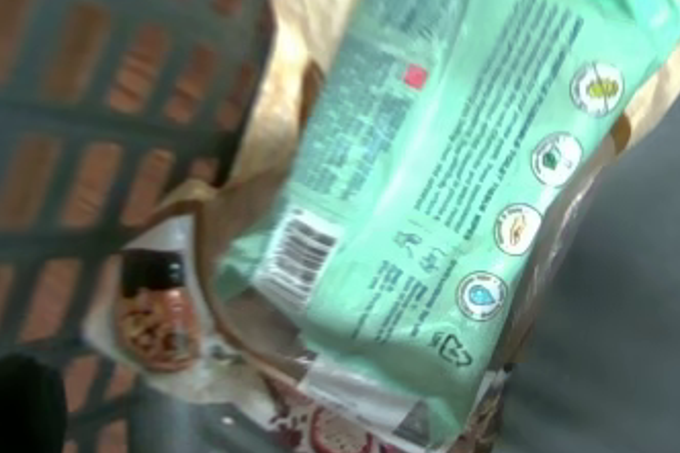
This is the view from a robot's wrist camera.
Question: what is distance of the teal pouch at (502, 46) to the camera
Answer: around 6.5 inches

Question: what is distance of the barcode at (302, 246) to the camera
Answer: around 6.9 inches

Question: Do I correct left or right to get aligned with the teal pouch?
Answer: right

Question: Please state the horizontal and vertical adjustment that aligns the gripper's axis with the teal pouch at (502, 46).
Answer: right 1.3 inches, up 1.0 inches

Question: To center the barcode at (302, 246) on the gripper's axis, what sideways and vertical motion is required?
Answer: left 0.7 inches, down 1.0 inches

